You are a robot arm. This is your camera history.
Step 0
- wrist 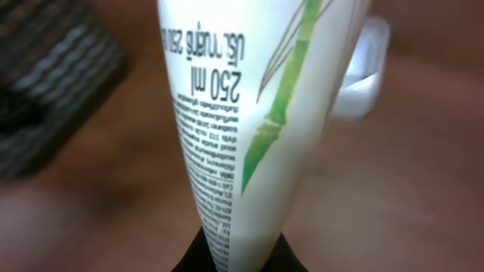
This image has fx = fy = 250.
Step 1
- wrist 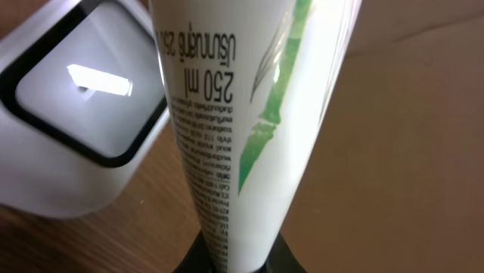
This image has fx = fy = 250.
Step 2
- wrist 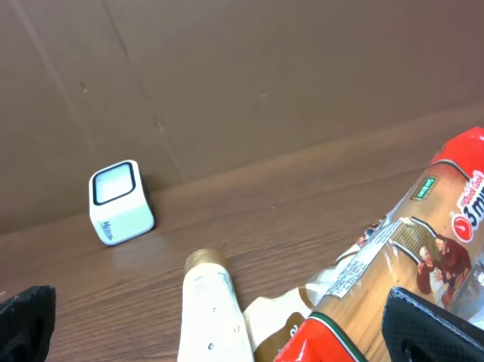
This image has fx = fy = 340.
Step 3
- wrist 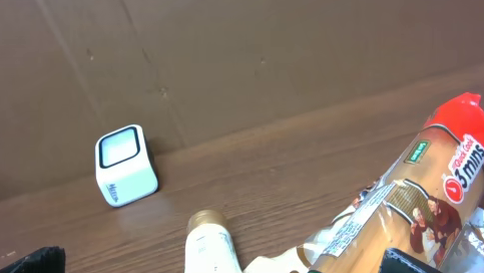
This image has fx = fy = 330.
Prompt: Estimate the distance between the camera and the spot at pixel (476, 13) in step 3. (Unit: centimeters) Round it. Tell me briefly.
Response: Estimated at 55 centimetres.

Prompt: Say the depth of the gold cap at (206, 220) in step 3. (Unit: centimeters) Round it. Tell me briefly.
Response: Estimated at 34 centimetres.

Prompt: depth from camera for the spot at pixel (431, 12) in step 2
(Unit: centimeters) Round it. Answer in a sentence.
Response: The spot at pixel (431, 12) in step 2 sits about 52 centimetres away.

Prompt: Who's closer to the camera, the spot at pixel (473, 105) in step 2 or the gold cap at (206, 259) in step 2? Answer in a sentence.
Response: The gold cap at (206, 259) in step 2 is closer to the camera.

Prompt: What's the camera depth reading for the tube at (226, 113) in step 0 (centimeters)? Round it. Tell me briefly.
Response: Maybe 6 centimetres.

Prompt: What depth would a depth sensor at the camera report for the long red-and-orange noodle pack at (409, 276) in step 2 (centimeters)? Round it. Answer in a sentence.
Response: That's 22 centimetres.

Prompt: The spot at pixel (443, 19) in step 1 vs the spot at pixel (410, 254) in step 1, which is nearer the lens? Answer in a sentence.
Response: The spot at pixel (443, 19) in step 1 is nearer.

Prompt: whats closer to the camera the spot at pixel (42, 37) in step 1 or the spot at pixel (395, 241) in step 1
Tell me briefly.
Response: Going with the spot at pixel (42, 37) in step 1.

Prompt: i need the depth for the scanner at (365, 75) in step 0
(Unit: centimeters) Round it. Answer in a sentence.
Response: It's about 34 centimetres away.

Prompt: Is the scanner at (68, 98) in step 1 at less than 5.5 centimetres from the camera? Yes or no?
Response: No

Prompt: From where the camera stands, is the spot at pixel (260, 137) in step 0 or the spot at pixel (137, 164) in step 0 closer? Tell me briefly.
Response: Going with the spot at pixel (260, 137) in step 0.

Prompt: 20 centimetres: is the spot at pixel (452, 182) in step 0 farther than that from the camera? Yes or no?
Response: Yes

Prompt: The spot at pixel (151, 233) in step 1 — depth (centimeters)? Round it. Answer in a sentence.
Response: It's 23 centimetres away.

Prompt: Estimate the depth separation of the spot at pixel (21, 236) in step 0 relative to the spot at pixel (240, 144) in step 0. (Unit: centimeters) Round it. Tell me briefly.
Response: Roughly 38 centimetres.

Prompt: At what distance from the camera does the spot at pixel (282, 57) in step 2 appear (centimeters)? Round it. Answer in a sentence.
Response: That's 55 centimetres.

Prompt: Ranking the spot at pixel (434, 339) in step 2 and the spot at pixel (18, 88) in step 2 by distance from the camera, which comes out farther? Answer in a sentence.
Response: The spot at pixel (18, 88) in step 2 is the farther one.

